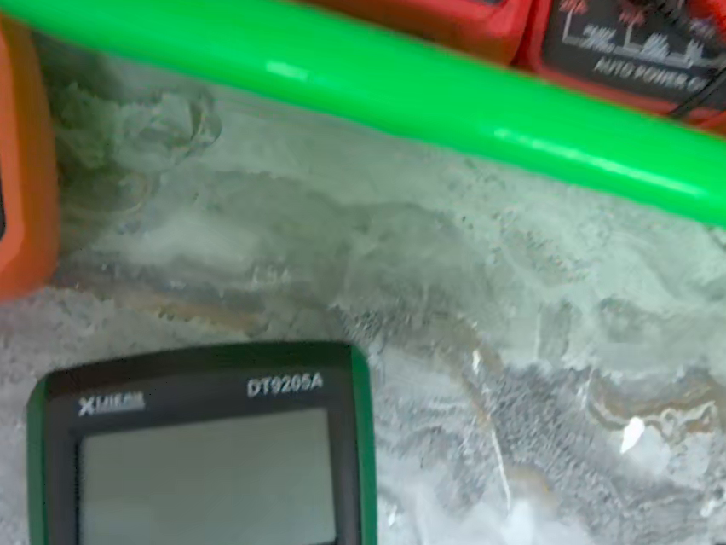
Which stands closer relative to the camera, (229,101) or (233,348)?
(233,348)

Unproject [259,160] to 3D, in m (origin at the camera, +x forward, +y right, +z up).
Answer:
(0.191, -0.032, 0.034)

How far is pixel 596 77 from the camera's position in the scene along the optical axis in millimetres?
164

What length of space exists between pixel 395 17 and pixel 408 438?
0.118m

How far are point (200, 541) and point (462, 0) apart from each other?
0.468 feet

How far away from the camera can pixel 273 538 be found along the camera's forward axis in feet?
0.508

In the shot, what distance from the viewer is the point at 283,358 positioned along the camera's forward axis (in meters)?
0.160

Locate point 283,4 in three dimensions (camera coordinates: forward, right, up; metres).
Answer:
(0.098, -0.013, 0.042)

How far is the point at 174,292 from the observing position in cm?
18.4

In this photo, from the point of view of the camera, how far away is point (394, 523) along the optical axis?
0.182 meters

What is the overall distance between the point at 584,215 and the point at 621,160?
105 millimetres

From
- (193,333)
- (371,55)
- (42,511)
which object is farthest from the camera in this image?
(193,333)

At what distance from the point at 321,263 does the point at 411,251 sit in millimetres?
30

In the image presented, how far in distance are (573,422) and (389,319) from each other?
0.235 feet

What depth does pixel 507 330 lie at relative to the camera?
0.629ft

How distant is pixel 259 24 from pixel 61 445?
0.111 m

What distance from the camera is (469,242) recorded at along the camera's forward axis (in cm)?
19.4

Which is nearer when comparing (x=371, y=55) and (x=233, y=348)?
(x=371, y=55)

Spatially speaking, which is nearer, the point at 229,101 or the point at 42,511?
the point at 42,511

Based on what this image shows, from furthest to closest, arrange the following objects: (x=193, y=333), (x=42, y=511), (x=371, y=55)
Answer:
1. (x=193, y=333)
2. (x=42, y=511)
3. (x=371, y=55)

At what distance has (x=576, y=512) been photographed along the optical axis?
0.613 ft

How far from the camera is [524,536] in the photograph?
185 millimetres

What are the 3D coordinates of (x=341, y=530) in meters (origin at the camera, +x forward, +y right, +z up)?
(0.157, -0.005, -0.064)
